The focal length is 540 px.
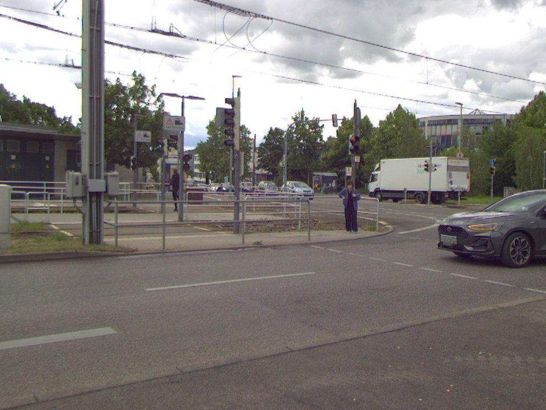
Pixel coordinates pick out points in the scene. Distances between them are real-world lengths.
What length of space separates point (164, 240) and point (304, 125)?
6592 cm

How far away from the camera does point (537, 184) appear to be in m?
56.0

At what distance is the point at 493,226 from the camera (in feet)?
34.1

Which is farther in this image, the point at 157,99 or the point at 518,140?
the point at 518,140

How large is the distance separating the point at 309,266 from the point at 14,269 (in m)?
4.73

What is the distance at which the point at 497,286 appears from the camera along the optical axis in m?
7.93

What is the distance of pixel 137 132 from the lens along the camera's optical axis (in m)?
24.7

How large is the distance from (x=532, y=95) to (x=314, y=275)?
68.6 meters

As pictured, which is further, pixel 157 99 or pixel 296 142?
pixel 296 142

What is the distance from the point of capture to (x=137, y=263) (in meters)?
9.14

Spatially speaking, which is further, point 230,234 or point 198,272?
point 230,234

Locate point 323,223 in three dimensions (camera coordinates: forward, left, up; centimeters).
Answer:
(1729, -162, -55)

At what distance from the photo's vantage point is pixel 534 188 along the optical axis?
56.2m

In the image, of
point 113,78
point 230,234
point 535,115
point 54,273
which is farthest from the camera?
point 535,115

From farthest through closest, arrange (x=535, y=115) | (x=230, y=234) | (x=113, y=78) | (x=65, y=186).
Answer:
(x=535, y=115) > (x=113, y=78) > (x=230, y=234) > (x=65, y=186)

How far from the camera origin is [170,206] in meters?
23.7

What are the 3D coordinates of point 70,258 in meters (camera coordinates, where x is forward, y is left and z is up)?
(9.66, 3.64, -0.92)

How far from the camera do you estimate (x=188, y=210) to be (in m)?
21.6

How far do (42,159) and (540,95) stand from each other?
5985 centimetres

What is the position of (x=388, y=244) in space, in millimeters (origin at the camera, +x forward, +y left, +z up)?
(12648, -2681, -872)

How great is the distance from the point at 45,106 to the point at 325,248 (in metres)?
55.8

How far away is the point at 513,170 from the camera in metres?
56.5

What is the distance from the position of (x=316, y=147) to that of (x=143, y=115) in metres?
47.2
